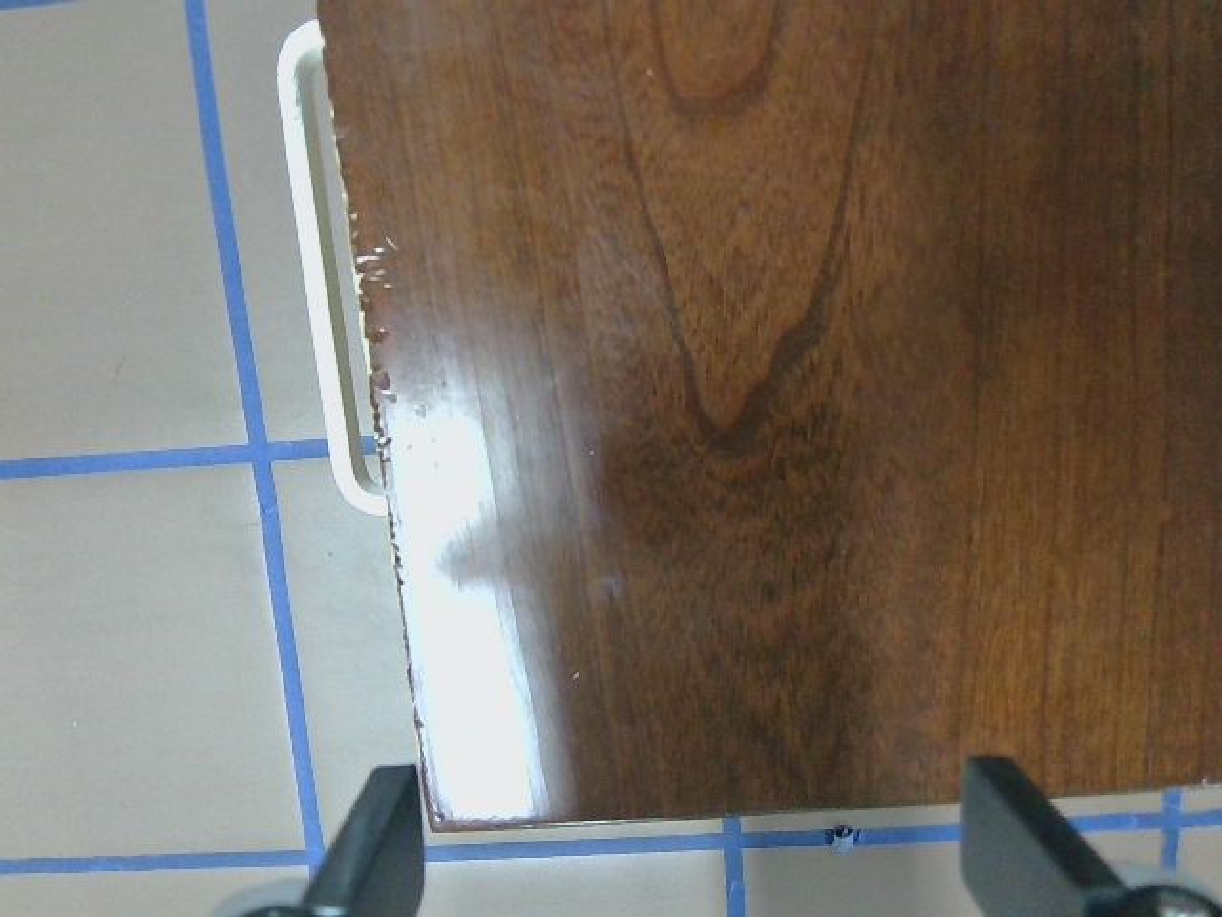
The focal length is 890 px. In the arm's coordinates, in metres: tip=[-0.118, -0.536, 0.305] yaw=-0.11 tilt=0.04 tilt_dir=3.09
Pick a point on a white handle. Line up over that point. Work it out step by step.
White handle: pixel (298, 65)
Going straight down, the gripper lands at: (676, 622)
Gap right in the picture ≈ -0.120 m
Gap up in the picture ≈ 0.173 m
Picture right, in the arm's axes = (cos(yaw), sin(yaw)) = (cos(-0.11), sin(-0.11)) = (0.994, -0.110)
Picture up, in the arm's axes = (-sin(yaw), cos(yaw)) = (0.110, 0.994)
Move = gap right × picture right + gap up × picture up = -0.120 × (0.994, -0.110) + 0.173 × (0.110, 0.994) = (-0.100, 0.185) m
Target = tip + move = (-0.118, -0.536) + (-0.100, 0.185) = (-0.218, -0.351) m
Length of the move = √((-0.100)² + 0.185²) = 0.210 m
Lined up before the move (within 0.02 m)? 0.210 ≥ 0.02, so no
